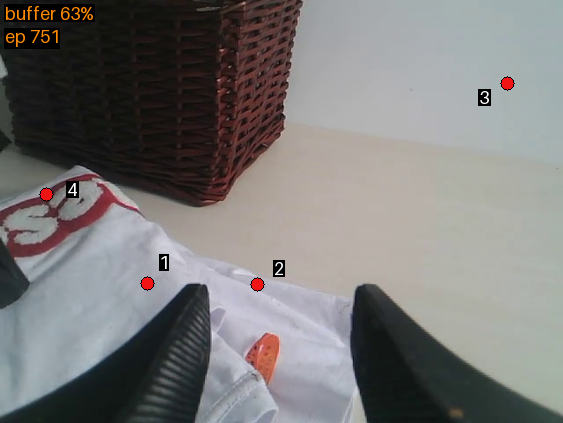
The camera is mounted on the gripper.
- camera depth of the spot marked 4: 37.6 centimetres
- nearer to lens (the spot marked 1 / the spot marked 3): the spot marked 1
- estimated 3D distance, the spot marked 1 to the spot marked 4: 12.2 centimetres
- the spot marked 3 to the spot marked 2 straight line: 45.0 centimetres
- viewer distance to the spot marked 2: 37.1 centimetres
